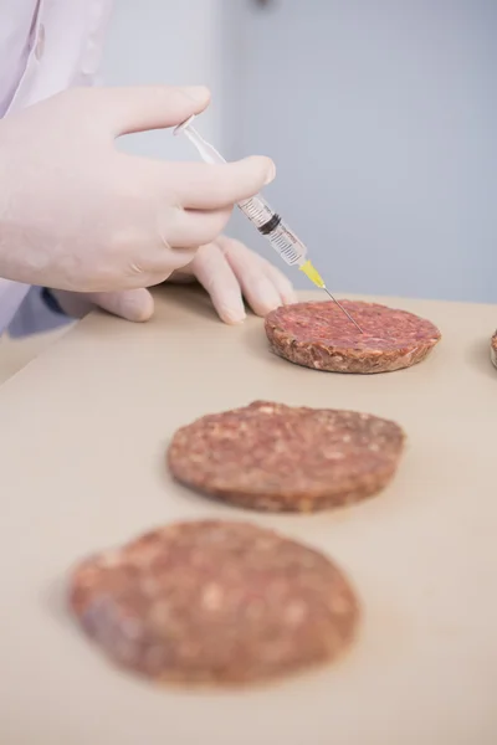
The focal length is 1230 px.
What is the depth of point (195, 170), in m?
0.644
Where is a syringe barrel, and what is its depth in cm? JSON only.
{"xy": [273, 230], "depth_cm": 71.0}
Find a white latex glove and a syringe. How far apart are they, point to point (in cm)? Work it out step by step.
White latex glove: at (210, 273), depth ≈ 75.0 cm
Syringe: at (264, 219), depth ≈ 70.5 cm
Difference across the image ≈ 4.2 cm
Depth difference = 75.0 - 70.5 = 4.5 cm
Distance = sqrt(difference across the image^2 + depth difference^2) = sqrt(4.2^2 + 4.5^2) = 6.2 cm
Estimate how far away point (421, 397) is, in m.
0.618
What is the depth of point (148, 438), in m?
0.566
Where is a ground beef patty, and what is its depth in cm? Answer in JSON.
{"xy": [215, 602], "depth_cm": 44.5}
